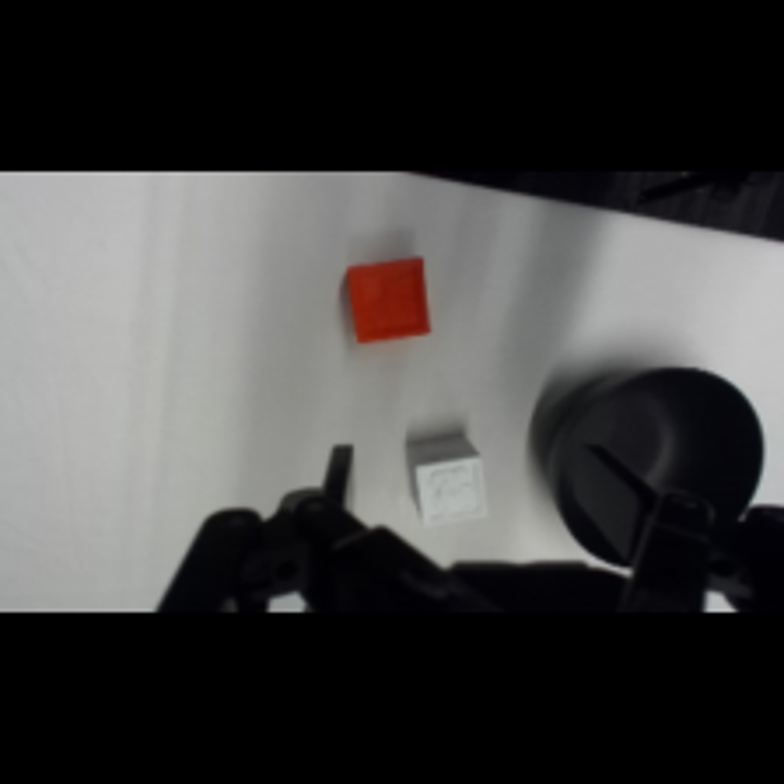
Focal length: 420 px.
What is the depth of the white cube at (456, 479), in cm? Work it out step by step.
True span ~ 5.8 cm
Opposite edges: (413, 486), (482, 476)
Span in pixels = sqrt((482 - 413)**2 + (486 - 476)**2) = 70 px
Distance from the camera = focal length * true span / span in pixels = 420 * 5.8 / 70 = 34.8 cm
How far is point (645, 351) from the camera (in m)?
0.388
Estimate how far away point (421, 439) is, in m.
0.388
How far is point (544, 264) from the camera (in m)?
0.362
